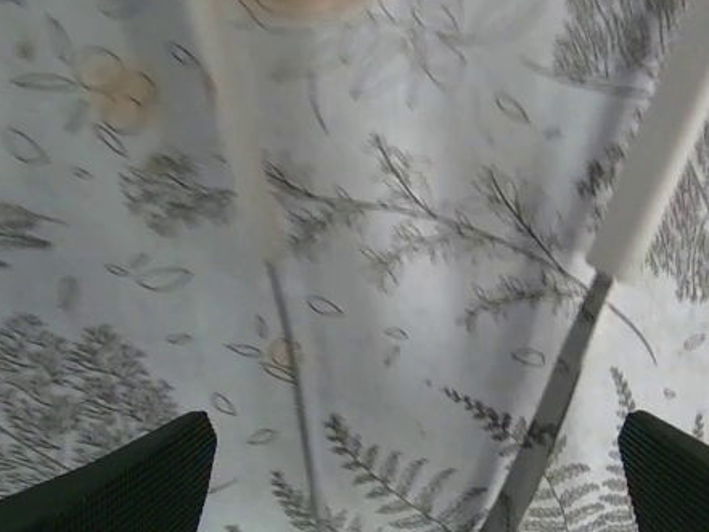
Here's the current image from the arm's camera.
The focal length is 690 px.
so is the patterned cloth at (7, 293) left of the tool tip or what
Yes.

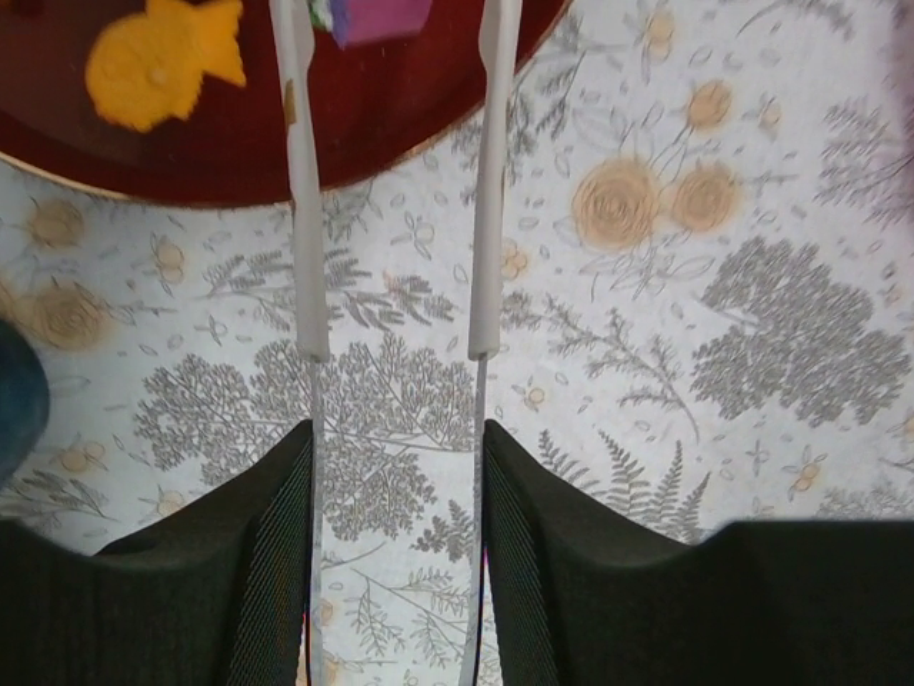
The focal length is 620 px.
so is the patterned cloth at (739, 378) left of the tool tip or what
No.

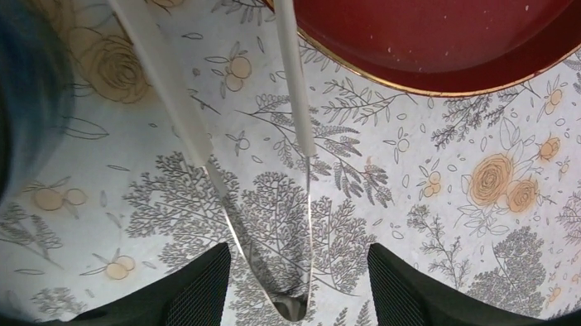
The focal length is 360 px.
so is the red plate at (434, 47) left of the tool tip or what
No.

